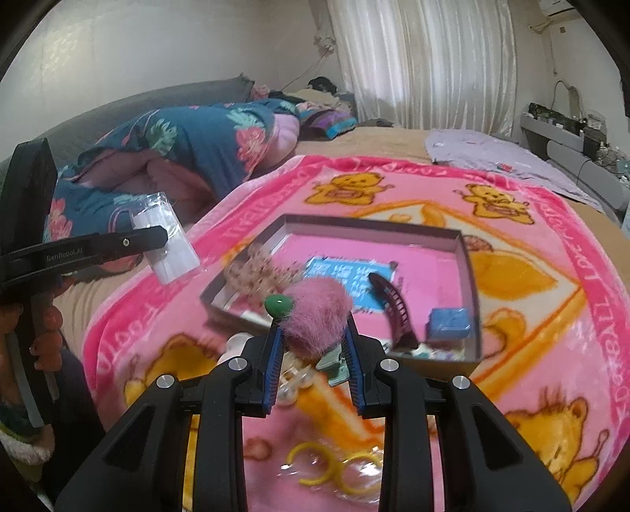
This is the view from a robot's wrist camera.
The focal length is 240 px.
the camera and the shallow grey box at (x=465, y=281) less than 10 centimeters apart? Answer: No.
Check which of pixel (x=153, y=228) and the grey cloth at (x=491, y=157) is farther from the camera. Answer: The grey cloth at (x=491, y=157).
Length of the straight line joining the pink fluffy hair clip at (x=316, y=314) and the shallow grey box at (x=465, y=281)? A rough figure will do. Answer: 25 centimeters.
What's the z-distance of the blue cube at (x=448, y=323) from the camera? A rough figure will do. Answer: 20 centimeters.
